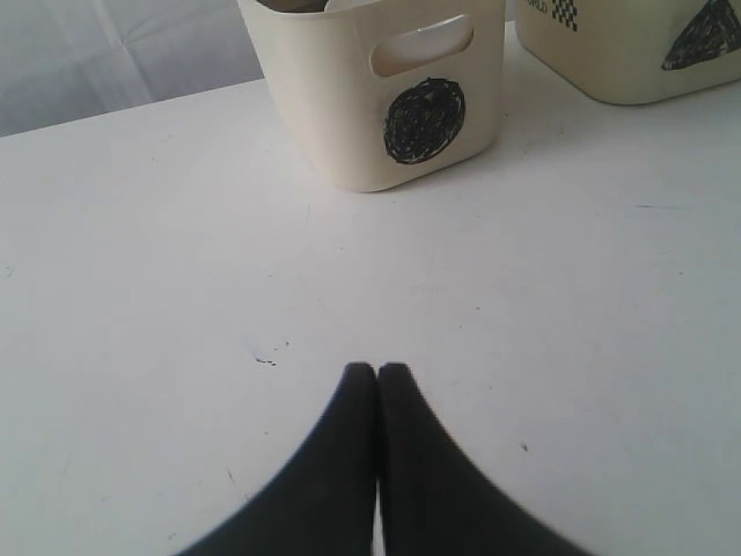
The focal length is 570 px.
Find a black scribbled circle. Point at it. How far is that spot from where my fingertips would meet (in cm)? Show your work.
Where the fingertips would meet: pixel (376, 404), depth ≈ 12.0 cm
Black scribbled circle: pixel (425, 118), depth ≈ 43.0 cm
Forward = object depth - fingertip depth = 43.0 - 12.0 = 31.0 cm
Right of the fingertips ≈ 4.1 cm
Down from the fingertips ≈ -13.3 cm
Total distance = sqrt(forward^2 + right^2 + down^2) = sqrt(31.0^2 + 4.1^2 + (-13.3)^2) = 34.0 cm
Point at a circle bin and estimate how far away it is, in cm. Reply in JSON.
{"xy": [379, 118], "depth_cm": 41.5}
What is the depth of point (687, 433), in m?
0.262
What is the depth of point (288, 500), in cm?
7.0
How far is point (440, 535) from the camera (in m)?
0.062
